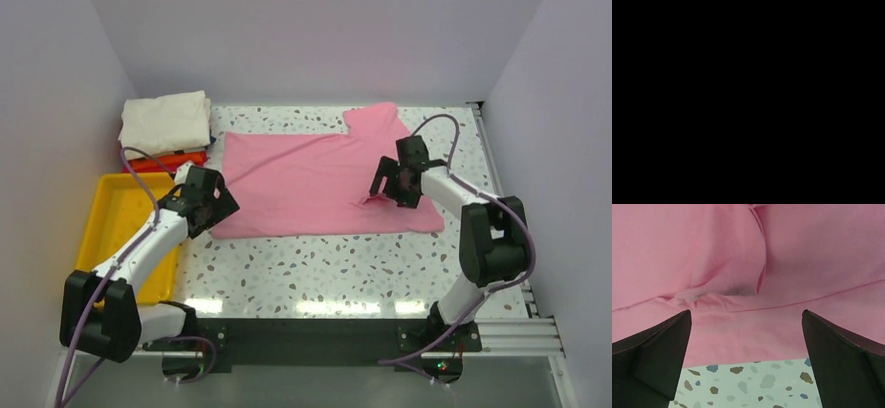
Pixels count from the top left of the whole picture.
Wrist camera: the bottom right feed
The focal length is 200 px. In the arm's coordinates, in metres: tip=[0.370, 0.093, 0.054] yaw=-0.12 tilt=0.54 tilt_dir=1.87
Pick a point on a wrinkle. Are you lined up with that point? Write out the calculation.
Wrinkle: at (760, 270)
Where the gripper would land: (757, 293)
Gap right in the picture ≈ 0.002 m
Gap up in the picture ≈ 0.022 m
Picture right, in the arm's axes = (cos(yaw), sin(yaw)) = (cos(-0.12), sin(-0.12)) = (0.993, -0.120)
Picture up, in the arm's axes = (-sin(yaw), cos(yaw)) = (0.120, 0.993)
Move = gap right × picture right + gap up × picture up = 0.002 × (0.993, -0.120) + 0.022 × (0.120, 0.993) = (0.005, 0.022) m
Goal = tip + move = (0.370, 0.093) + (0.005, 0.022) = (0.375, 0.115) m
Distance to move = √(0.005² + 0.022²) = 0.023 m
Lined up (within 0.02 m)? 0.023 ≥ 0.02, so no
